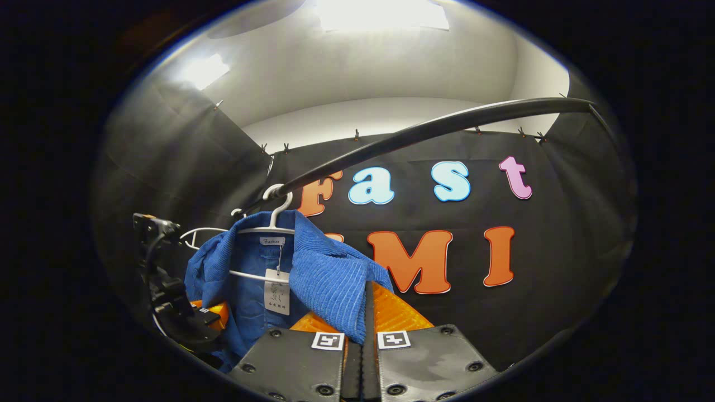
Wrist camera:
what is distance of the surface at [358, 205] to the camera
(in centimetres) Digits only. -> 91.2
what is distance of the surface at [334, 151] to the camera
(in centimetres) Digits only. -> 117.2
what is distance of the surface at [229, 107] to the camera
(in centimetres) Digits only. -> 165.7
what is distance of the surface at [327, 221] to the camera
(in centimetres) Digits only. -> 92.6
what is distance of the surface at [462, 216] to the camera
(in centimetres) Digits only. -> 73.1
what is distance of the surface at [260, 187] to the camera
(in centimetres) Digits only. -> 121.4
